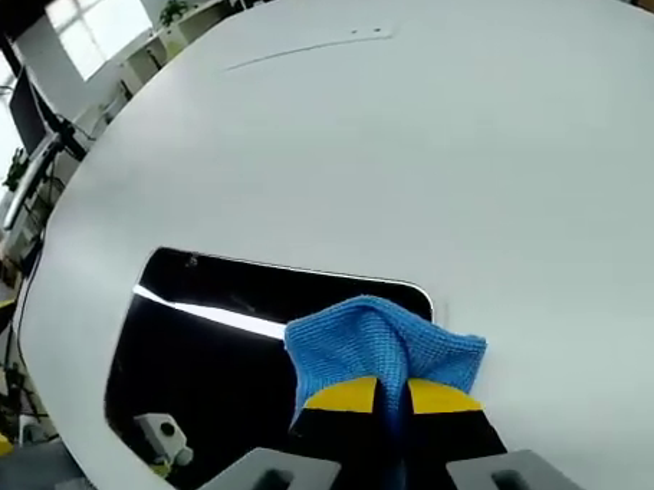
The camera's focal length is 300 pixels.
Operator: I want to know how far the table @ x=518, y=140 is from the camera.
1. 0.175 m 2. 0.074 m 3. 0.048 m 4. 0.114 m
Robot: 1
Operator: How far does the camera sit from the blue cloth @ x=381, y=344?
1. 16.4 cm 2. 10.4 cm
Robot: 2
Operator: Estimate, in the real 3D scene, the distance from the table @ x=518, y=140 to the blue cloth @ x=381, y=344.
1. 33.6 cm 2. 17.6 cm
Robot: 2
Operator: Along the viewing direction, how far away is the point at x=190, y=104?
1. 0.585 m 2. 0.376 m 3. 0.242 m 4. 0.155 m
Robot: 2
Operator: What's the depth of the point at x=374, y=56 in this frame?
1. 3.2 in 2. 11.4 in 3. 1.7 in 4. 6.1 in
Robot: 2
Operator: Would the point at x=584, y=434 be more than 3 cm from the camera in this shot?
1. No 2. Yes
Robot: 2
